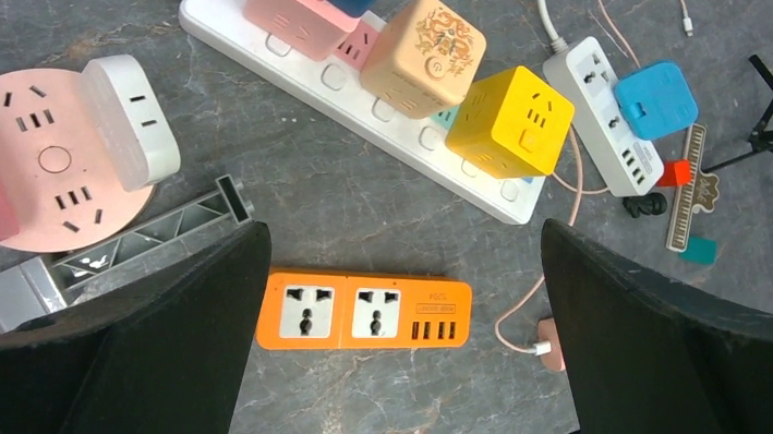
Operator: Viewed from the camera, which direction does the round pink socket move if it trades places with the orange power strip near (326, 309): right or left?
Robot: right
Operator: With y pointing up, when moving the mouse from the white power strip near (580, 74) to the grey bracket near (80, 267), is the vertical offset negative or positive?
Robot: negative
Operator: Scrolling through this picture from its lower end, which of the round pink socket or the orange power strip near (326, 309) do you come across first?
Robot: the orange power strip
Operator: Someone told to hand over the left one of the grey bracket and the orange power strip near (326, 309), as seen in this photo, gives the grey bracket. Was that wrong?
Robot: no
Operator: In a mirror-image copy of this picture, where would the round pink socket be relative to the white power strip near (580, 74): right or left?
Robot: right
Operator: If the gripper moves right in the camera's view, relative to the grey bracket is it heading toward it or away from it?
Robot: away from it
